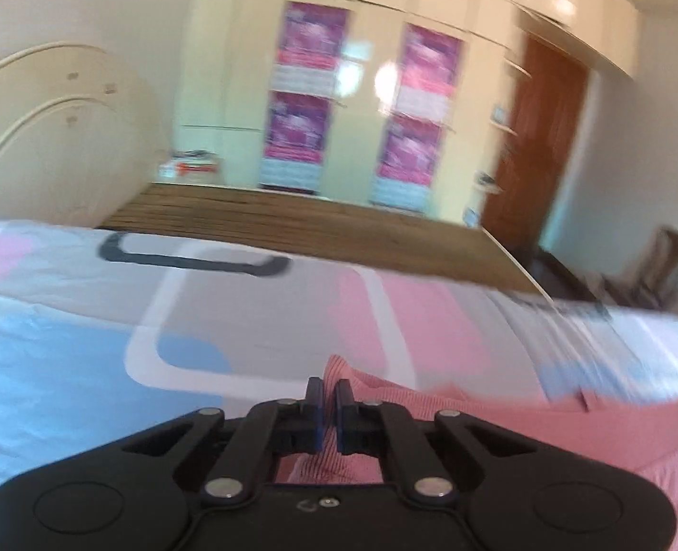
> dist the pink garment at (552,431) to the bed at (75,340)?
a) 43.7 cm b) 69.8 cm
a
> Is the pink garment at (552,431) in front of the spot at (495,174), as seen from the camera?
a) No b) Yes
b
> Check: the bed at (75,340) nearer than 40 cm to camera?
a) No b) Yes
b
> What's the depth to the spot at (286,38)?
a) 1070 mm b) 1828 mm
b
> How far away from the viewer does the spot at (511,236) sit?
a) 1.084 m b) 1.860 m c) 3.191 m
c
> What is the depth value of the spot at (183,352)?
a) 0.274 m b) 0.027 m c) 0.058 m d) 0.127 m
a
